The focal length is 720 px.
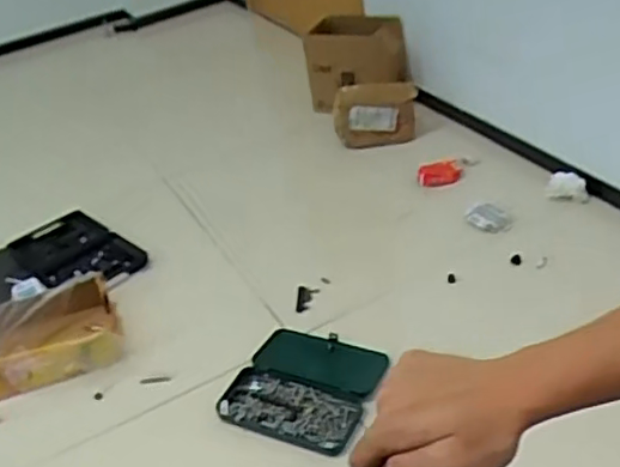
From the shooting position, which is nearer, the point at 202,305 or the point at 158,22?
the point at 202,305

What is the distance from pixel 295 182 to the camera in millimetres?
1684

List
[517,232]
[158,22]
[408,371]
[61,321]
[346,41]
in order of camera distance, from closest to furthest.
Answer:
1. [408,371]
2. [61,321]
3. [517,232]
4. [346,41]
5. [158,22]

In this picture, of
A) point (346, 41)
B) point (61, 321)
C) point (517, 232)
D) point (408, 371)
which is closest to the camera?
point (408, 371)

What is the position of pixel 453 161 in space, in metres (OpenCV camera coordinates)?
(0.351, -0.177, 1.754)

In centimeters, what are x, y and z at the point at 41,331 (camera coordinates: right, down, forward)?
(-51.8, 18.8, 138.6)

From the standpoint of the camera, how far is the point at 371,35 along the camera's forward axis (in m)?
1.795

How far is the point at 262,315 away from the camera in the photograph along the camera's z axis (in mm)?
1499

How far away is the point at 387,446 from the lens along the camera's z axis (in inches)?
17.08

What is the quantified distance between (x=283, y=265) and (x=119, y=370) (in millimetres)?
409

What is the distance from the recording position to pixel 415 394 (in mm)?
448

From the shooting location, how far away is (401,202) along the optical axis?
163.9 cm

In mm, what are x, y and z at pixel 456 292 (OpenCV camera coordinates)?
(304, 123, 1483)

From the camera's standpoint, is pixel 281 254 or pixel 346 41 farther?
pixel 346 41

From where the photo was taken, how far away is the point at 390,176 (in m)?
1.692

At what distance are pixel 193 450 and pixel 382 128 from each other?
3.196ft

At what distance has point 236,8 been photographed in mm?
2299

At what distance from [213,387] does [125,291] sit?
13.89 inches

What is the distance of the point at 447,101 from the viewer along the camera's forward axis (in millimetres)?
1854

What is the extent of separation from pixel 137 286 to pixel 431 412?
3.955 feet

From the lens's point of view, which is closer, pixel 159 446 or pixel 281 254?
pixel 159 446

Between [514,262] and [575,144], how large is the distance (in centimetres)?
28.0

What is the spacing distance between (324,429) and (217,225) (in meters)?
0.633
